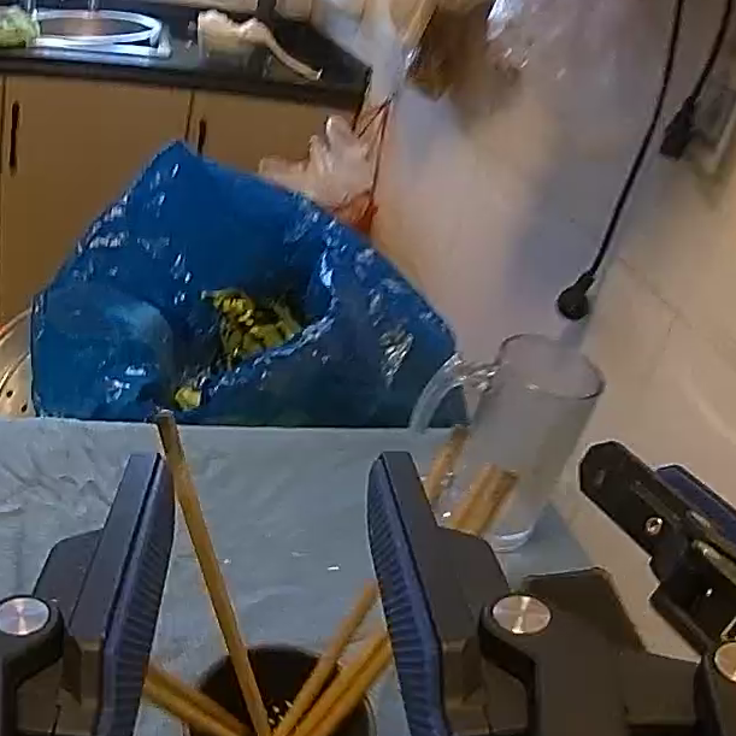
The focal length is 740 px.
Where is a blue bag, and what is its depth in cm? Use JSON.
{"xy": [127, 324], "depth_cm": 78.3}
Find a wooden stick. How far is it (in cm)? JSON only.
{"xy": [213, 586], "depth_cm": 28.9}
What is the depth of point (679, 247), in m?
0.610
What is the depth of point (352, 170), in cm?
126.7
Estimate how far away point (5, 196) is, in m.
1.424
